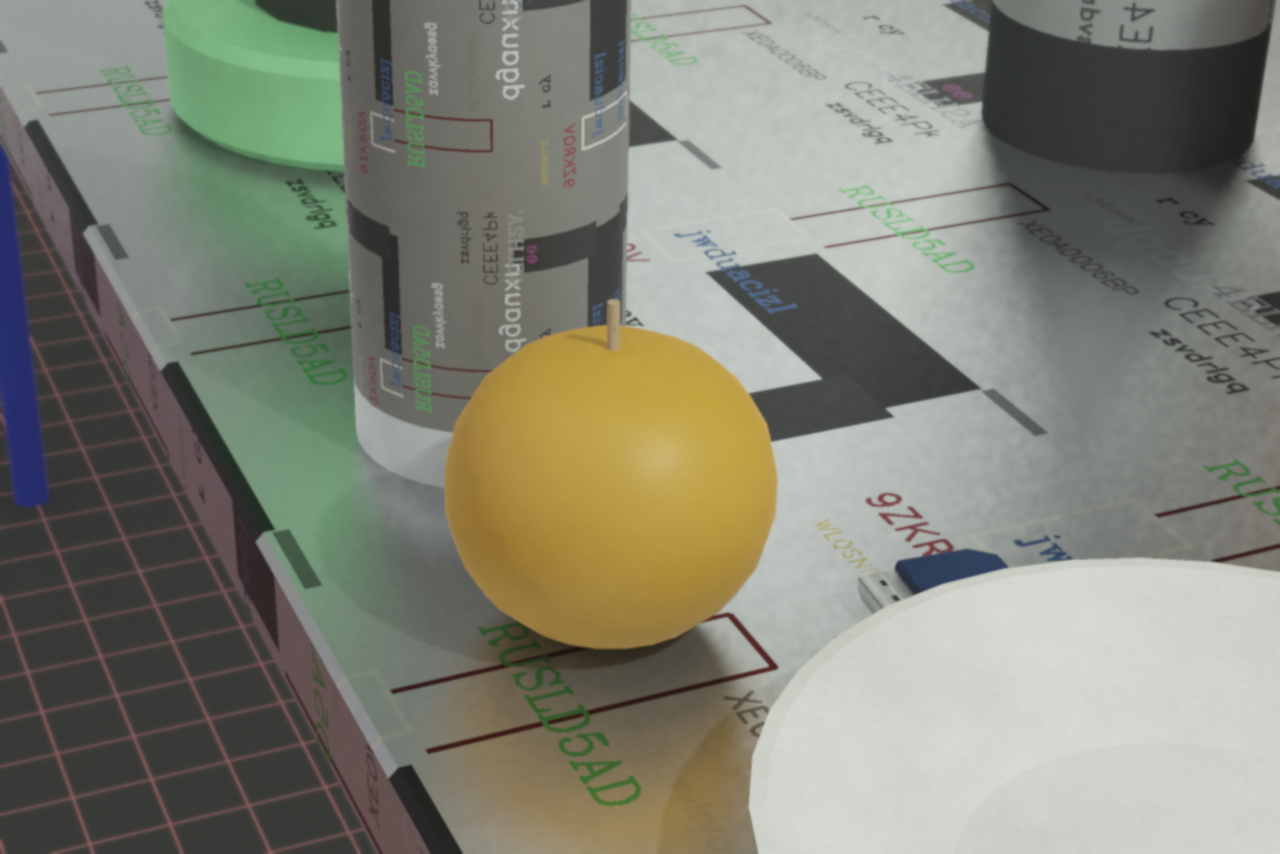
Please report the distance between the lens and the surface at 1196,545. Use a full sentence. Looking through the camera, the surface at 1196,545 is about 51.6cm away.
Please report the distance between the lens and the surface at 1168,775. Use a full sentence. Looking through the camera, the surface at 1168,775 is about 43.4cm away.
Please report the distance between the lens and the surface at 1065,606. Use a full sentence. Looking through the camera, the surface at 1065,606 is about 45.8cm away.
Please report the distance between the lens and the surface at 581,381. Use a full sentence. Looking through the camera, the surface at 581,381 is about 44.8cm away.
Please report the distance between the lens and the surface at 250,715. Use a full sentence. Looking through the camera, the surface at 250,715 is about 165.2cm away.
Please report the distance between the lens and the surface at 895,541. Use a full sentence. Looking through the camera, the surface at 895,541 is about 51.5cm away.
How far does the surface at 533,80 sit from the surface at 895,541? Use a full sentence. The 3D distance between the surface at 895,541 and the surface at 533,80 comes to 13.0cm.
